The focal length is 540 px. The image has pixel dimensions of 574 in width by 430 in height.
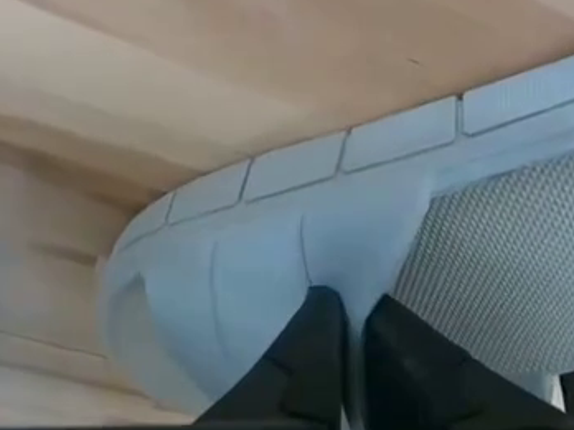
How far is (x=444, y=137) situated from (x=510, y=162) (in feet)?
0.04

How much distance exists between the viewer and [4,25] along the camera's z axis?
10.5cm

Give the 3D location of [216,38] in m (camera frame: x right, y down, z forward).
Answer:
(-0.013, -0.033, 0.102)

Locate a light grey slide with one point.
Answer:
[447,238]

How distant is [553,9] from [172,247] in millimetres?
90

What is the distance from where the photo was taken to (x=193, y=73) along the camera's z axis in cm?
10.8

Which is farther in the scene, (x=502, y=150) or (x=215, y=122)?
(x=215, y=122)

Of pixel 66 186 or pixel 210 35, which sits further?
pixel 66 186

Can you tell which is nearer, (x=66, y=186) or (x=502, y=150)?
(x=502, y=150)

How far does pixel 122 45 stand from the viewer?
105 mm

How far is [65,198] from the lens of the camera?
0.14 metres

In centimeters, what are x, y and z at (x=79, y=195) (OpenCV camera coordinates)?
(-5.4, -0.5, 14.1)

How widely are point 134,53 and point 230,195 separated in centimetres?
3.5

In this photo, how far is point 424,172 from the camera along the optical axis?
0.319 ft

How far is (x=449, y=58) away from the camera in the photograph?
100 mm

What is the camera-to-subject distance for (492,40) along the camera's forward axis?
9.8 cm

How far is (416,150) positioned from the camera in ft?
0.33
